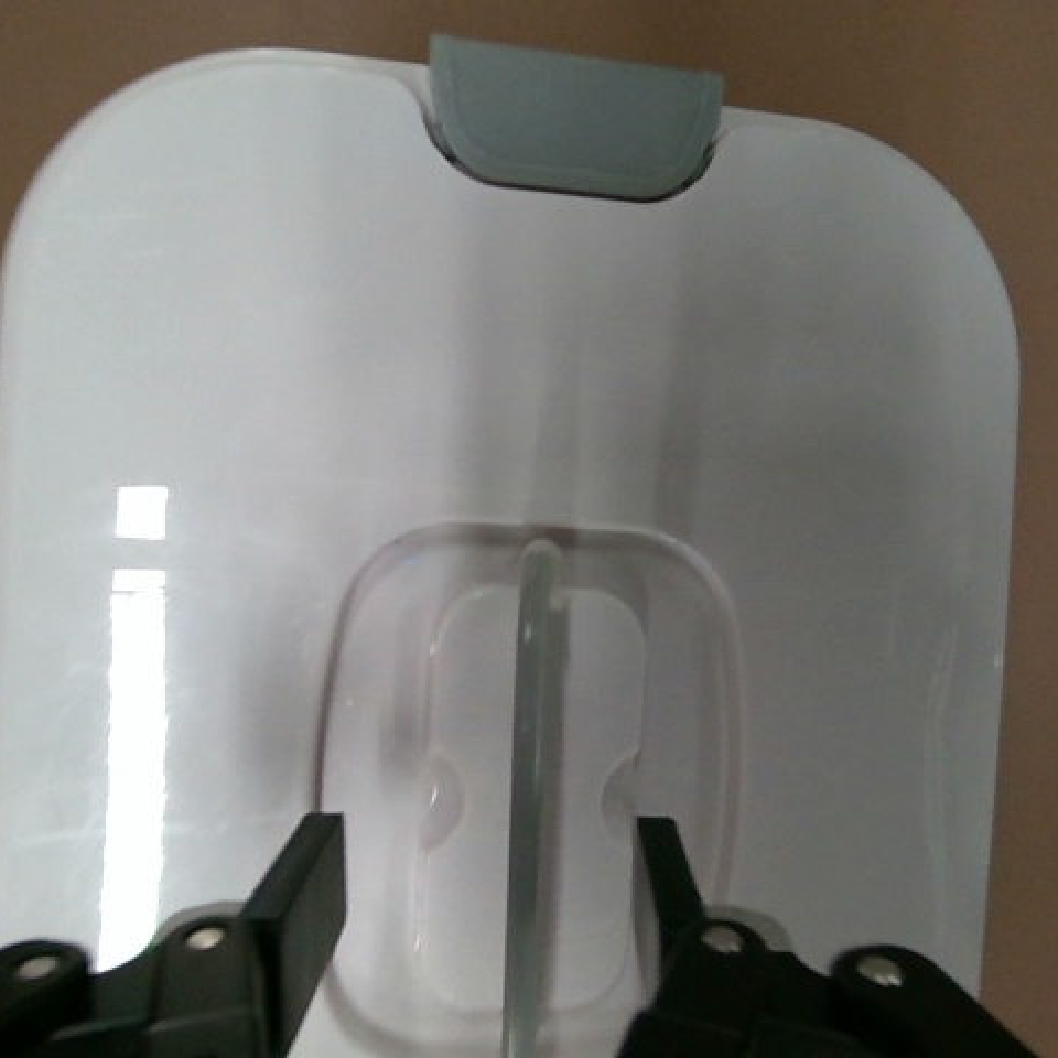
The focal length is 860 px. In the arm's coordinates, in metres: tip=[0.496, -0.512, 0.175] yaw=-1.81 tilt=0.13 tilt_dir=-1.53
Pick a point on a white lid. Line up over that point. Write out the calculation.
White lid: at (272, 441)
Going straight down, the gripper lands at: (478, 790)
Offset right in the picture ≈ -0.045 m
Offset up in the picture ≈ 0.084 m
Picture right, in the arm's axes = (cos(yaw), sin(yaw)) = (cos(-1.81), sin(-1.81)) = (-0.237, -0.972)
Picture up, in the arm's axes = (-sin(yaw), cos(yaw)) = (0.972, -0.237)
Move = offset right × picture right + offset up × picture up = -0.045 × (-0.237, -0.972) + 0.084 × (0.972, -0.237) = (0.092, 0.024) m
Goal = tip + move = (0.496, -0.512) + (0.092, 0.024) = (0.588, -0.488) m
Distance to move = √(0.092² + 0.024²) = 0.095 m
Lined up before moving (within 0.02 m)? 0.095 ≥ 0.02, so no
